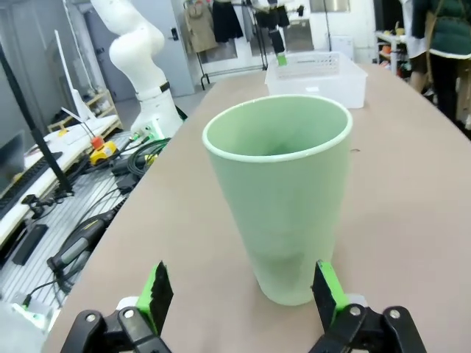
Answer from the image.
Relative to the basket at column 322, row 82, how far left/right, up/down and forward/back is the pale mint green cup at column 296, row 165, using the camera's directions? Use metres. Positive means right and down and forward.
-0.139, 0.192, -0.366
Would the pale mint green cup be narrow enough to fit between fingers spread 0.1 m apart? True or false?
true
